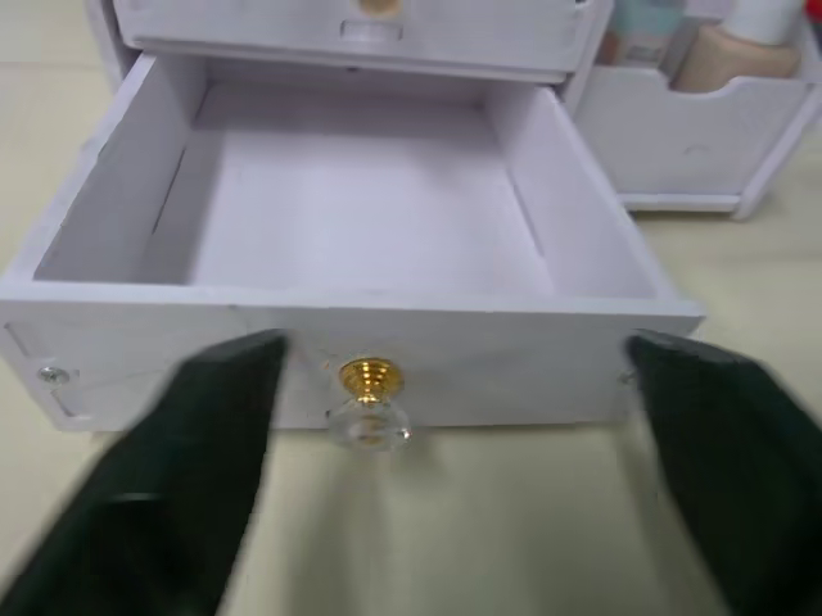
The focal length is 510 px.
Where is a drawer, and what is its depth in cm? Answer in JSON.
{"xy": [429, 223], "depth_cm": 18.7}
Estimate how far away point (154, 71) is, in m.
0.166
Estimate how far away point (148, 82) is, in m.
0.161
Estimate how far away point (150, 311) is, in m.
0.097
